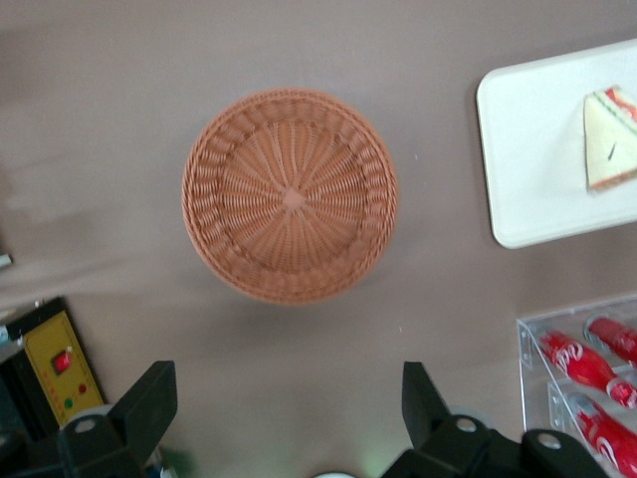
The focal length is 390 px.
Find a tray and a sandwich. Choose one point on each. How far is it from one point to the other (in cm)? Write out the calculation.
Tray: at (528, 149), depth ~ 58.1 cm
Sandwich: at (609, 139), depth ~ 56.8 cm
Difference across the image ~ 11.4 cm
Depth difference = 58.1 - 56.8 = 1.3 cm
Distance = sqrt(difference across the image**2 + depth difference**2) = sqrt(11.4**2 + 1.3**2) = 11.5 cm
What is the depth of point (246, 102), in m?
0.497
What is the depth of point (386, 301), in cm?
62.0
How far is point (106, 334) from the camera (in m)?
0.605
